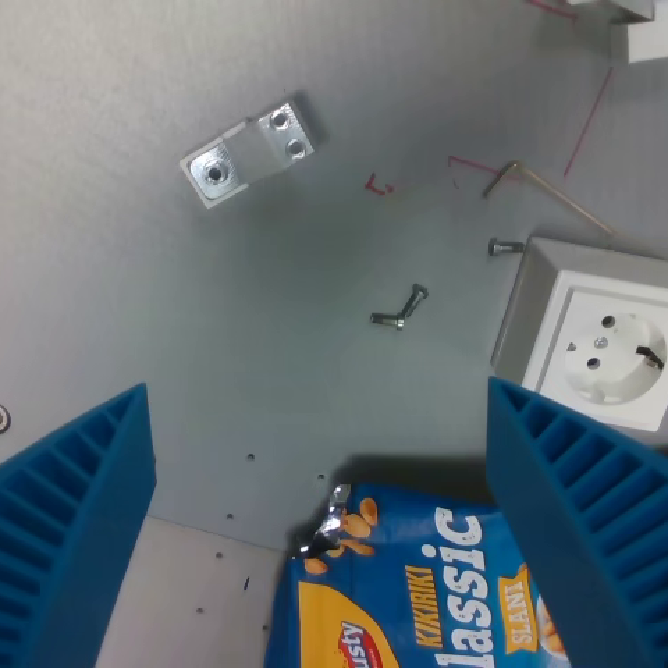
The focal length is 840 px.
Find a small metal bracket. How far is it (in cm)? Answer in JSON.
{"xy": [252, 152], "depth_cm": 33.7}
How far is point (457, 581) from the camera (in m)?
0.40
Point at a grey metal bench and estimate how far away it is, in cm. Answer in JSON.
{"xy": [70, 208], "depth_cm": 36.1}
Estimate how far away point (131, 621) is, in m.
0.46
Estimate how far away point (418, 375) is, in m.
0.40
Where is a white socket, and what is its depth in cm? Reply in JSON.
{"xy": [607, 341], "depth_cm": 35.1}
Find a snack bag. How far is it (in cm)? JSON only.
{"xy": [419, 586], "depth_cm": 40.2}
